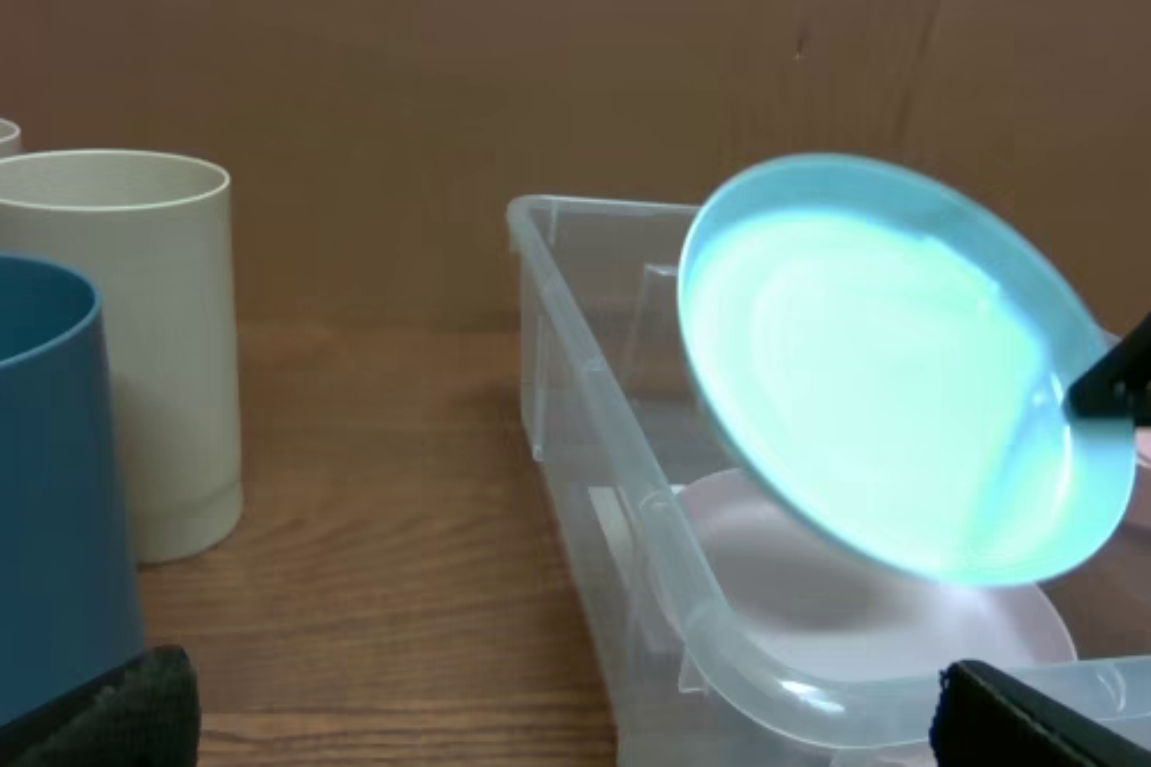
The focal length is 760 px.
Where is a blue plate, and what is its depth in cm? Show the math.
Location: (883, 374)
Edge pixels: (689, 234), (1125, 511)
Apparent span = √((1125 - 689)² + (511 - 234)²) = 517 px
Physical span ≈ 18.5 cm
Depth = focal length · physical span / apparent span = 760 · 18.5 / 517 = 27.2 cm
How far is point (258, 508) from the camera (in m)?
0.387
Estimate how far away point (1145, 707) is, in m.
0.160
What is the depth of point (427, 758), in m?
0.275
